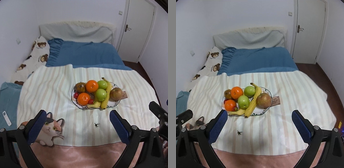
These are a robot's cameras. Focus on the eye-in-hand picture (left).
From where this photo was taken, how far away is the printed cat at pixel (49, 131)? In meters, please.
Approximately 0.276 m.
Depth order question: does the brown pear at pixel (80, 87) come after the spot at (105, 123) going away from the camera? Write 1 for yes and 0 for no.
1
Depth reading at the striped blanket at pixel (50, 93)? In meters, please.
Approximately 0.404 m.
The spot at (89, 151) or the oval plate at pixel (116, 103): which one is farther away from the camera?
The oval plate at pixel (116, 103).
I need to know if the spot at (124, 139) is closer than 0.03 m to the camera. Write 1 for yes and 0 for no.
0
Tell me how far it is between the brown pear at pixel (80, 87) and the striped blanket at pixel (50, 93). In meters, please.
Approximately 0.162 m.
